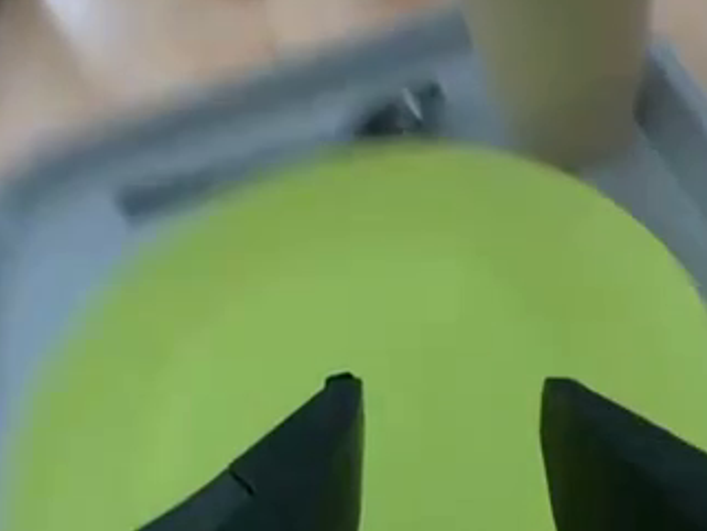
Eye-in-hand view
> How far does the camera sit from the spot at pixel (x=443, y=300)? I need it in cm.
Measured from the camera, the spot at pixel (x=443, y=300) is 27.1 cm away.
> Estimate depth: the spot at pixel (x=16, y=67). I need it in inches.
The spot at pixel (x=16, y=67) sits 20.8 in from the camera.
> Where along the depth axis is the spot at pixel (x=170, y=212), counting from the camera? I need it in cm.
In this image, the depth of the spot at pixel (x=170, y=212) is roughly 35.9 cm.
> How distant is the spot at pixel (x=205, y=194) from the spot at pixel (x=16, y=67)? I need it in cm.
The direct distance between the spot at pixel (x=16, y=67) and the spot at pixel (x=205, y=194) works out to 26.0 cm.
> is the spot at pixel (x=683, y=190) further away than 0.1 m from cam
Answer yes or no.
Yes
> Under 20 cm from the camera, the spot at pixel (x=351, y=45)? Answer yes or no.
No
